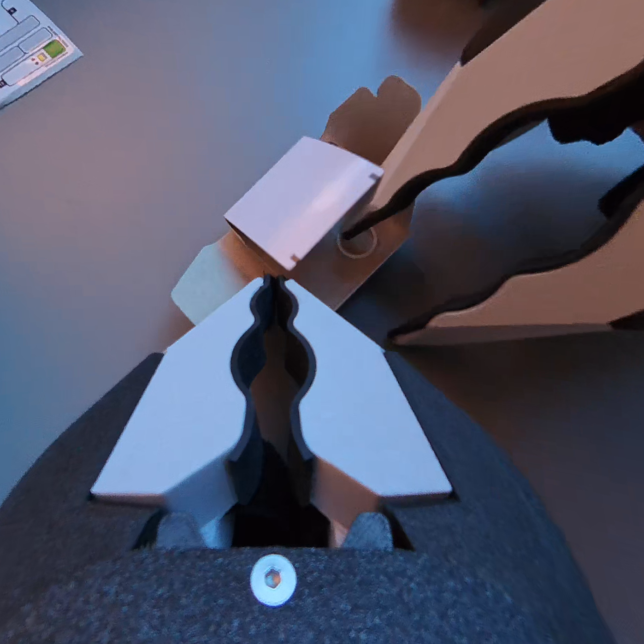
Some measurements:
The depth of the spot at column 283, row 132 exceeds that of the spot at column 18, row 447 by 1.7 inches.
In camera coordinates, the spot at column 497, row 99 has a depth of 4.1 inches.
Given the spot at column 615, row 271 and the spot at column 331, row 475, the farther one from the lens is the spot at column 615, row 271.
